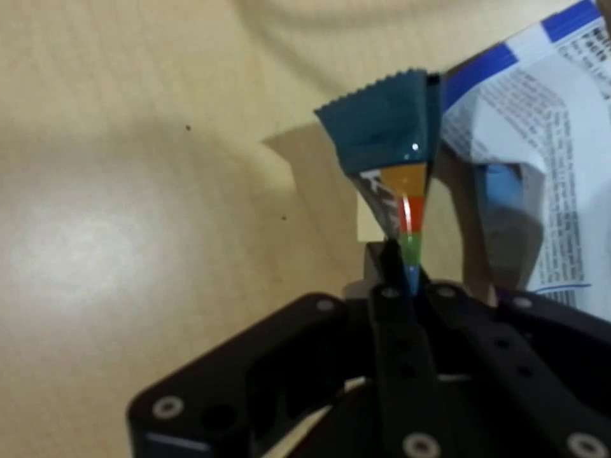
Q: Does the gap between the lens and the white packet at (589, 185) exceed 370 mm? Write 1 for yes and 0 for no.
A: 0
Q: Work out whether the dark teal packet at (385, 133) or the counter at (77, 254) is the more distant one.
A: The counter, I'd say.
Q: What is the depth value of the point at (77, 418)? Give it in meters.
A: 0.216 m from the camera.
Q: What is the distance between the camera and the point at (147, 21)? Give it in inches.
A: Somewhere near 7.2 in.
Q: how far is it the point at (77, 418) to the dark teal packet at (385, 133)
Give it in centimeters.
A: I get 19.1 cm.
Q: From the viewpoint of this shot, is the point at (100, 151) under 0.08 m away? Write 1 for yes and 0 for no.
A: 0
